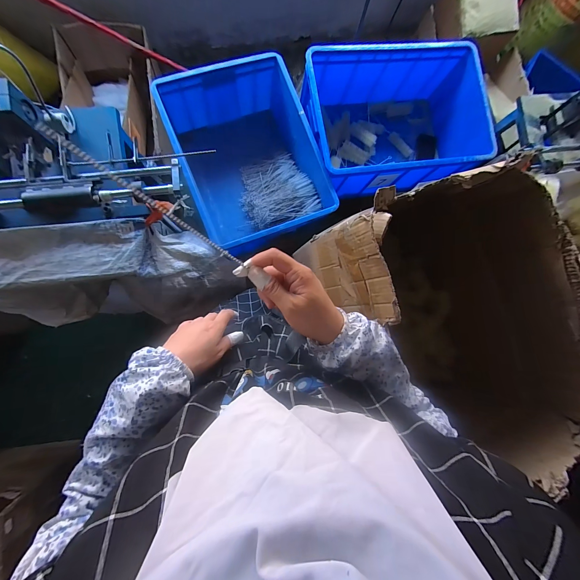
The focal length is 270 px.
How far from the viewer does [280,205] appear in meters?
0.916

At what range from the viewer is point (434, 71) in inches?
38.24

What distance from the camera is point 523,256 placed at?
0.574 m

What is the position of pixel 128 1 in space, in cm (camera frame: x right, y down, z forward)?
(-64.6, -115.2, 107.2)

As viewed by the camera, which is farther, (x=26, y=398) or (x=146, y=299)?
(x=26, y=398)

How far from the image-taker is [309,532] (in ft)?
0.366

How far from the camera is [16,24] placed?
43.05 inches

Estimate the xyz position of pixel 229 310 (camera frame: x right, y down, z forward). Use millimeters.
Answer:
(-90, 31, 397)

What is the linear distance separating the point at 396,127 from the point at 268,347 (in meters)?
1.103

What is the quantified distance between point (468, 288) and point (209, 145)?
3.435ft

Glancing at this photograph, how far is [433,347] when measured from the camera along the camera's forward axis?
0.840 meters

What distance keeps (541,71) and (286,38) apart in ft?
3.891

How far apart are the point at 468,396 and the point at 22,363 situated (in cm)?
177.4

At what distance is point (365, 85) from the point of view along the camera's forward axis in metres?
1.001

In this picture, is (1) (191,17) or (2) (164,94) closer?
(2) (164,94)

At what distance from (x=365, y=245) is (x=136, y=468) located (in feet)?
1.318

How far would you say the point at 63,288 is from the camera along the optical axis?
75.3 cm

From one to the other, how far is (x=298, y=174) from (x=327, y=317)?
2.713 ft

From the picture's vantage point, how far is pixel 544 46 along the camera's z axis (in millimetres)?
1238

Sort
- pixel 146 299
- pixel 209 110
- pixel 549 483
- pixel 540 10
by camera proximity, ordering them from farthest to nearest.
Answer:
pixel 540 10 → pixel 209 110 → pixel 146 299 → pixel 549 483

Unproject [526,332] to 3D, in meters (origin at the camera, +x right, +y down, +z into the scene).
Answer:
(0.554, 0.099, 0.629)

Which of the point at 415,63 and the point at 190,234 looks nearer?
the point at 190,234

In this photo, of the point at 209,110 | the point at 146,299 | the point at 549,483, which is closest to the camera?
the point at 549,483
